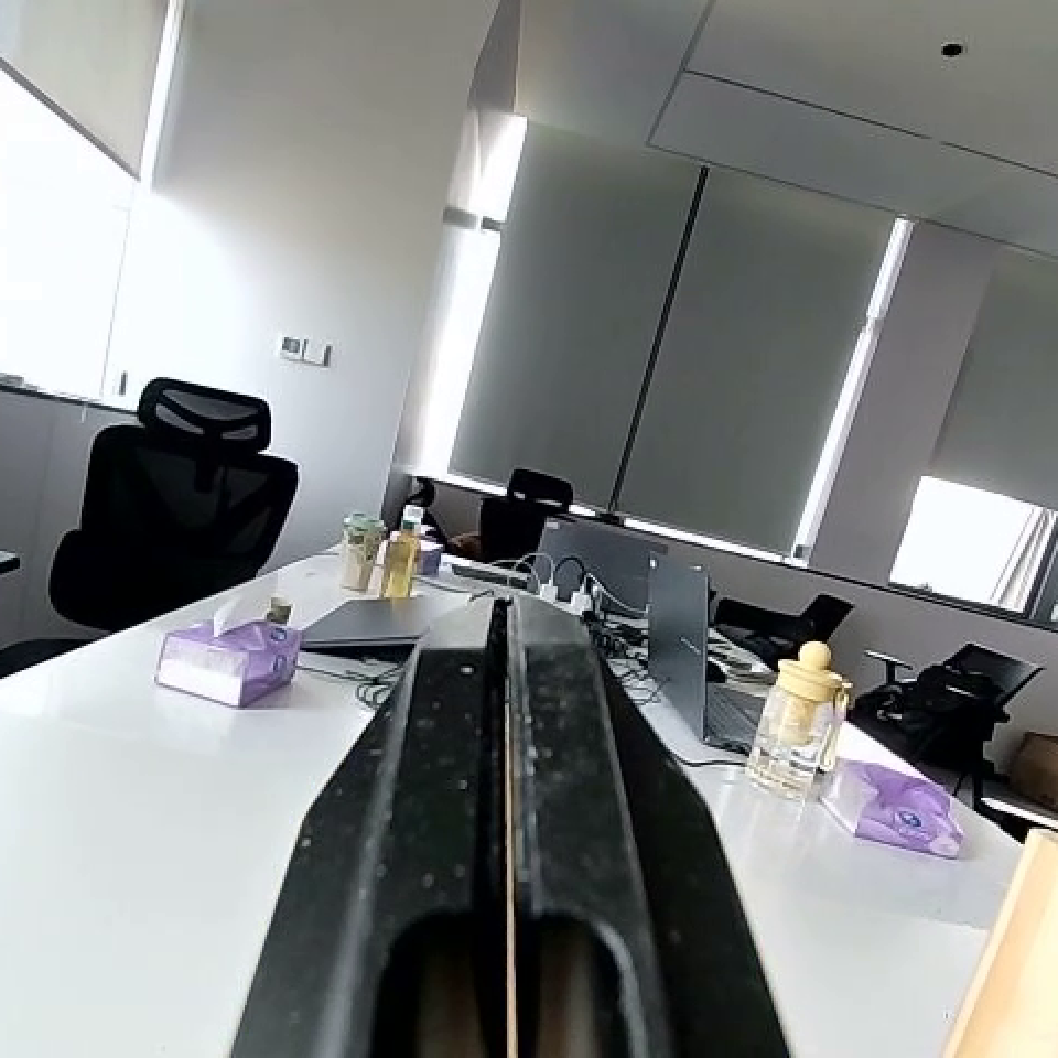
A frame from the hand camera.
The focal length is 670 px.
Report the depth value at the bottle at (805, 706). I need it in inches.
31.0 inches
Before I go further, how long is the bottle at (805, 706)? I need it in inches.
7.3 inches
